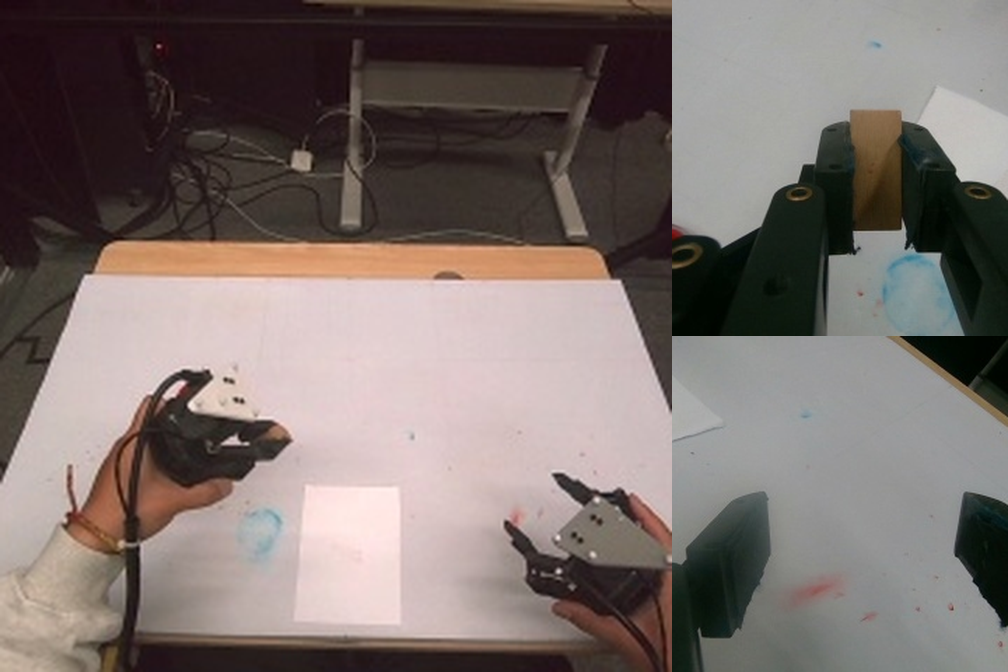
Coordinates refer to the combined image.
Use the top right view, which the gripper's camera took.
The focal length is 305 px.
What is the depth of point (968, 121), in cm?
23.8
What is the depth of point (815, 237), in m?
0.062
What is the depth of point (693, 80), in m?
0.271
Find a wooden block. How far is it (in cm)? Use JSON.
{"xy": [876, 168], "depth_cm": 10.1}
